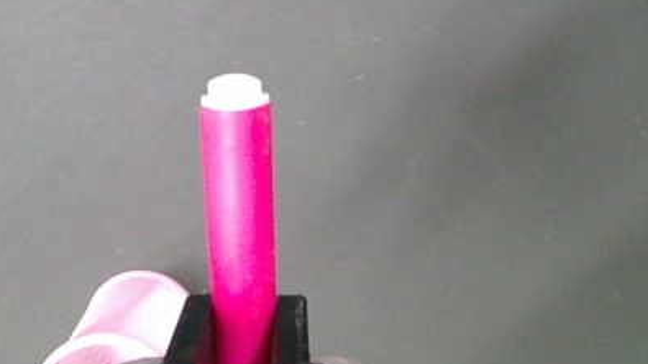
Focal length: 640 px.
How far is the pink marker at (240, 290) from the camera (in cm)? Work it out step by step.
Actual size ≈ 1.5 cm
Endpoints: (212, 291), (276, 289)
Size in the image = √((276 − 212)² + (291 − 289)²) = 64 px
Distance from the camera = focal length × actual size / size in the image = 640 × 1.5 / 64 = 15.0 cm
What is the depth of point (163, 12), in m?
0.423
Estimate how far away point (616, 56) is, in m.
0.431
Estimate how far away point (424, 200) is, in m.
0.451
